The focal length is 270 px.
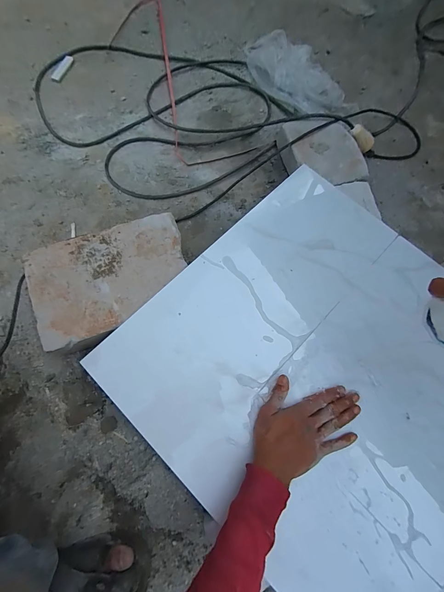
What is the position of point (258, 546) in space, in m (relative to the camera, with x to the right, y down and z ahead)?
(0.040, 0.279, 0.306)

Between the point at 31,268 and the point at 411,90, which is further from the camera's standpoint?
the point at 411,90

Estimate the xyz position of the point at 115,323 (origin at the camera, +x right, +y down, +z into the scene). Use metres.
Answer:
(-0.189, 0.049, 0.486)

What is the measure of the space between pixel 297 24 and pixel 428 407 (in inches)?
42.73

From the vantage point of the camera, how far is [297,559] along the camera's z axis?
1.245 ft

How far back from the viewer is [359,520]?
40.2 centimetres

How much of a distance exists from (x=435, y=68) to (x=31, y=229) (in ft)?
3.863

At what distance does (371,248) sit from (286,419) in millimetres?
369

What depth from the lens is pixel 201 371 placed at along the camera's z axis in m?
0.461

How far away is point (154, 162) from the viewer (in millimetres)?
693

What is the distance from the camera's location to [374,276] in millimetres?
529

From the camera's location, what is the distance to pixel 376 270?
1.747 feet

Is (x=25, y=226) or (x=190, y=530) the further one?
(x=25, y=226)

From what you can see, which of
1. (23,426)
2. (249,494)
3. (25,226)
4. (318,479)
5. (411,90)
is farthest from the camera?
(411,90)

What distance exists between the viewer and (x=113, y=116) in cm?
73.1

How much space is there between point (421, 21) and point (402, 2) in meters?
0.090

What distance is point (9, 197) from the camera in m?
0.637

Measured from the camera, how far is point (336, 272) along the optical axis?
0.528 meters

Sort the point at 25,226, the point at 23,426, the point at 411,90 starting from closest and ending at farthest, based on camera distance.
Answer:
the point at 23,426
the point at 25,226
the point at 411,90

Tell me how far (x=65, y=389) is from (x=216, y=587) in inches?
15.15

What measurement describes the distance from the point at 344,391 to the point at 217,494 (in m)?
0.251

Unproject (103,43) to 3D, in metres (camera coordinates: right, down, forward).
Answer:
(-0.339, -0.720, 0.784)

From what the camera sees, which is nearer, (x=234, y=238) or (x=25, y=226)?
(x=234, y=238)
